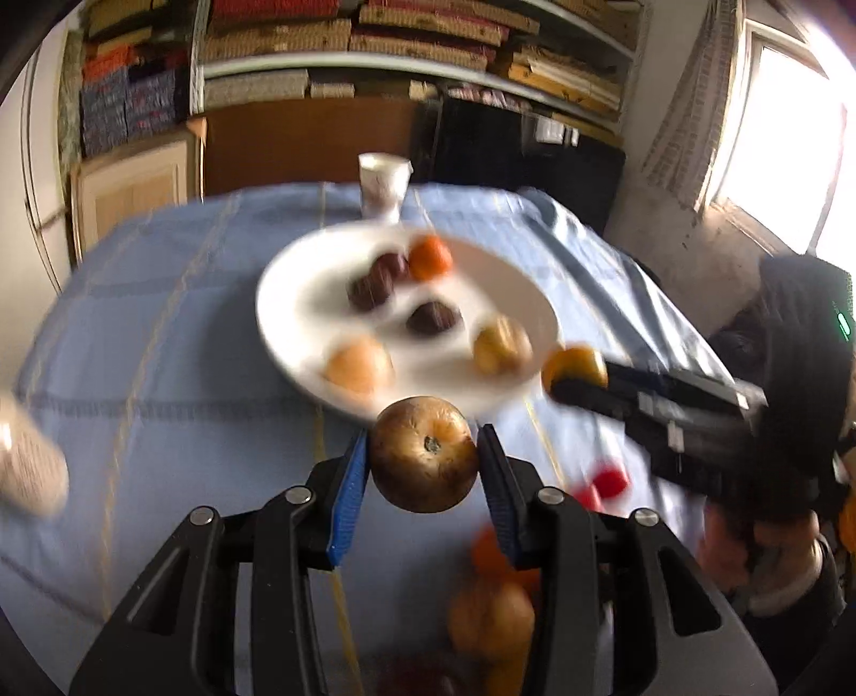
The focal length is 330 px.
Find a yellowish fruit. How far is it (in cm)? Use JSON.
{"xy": [501, 349], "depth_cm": 22.5}
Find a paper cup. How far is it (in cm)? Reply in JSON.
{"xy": [384, 175], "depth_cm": 38.1}
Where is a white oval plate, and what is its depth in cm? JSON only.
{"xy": [304, 315], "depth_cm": 26.2}
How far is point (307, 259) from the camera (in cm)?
29.0
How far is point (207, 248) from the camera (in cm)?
33.4
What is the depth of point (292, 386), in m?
0.22
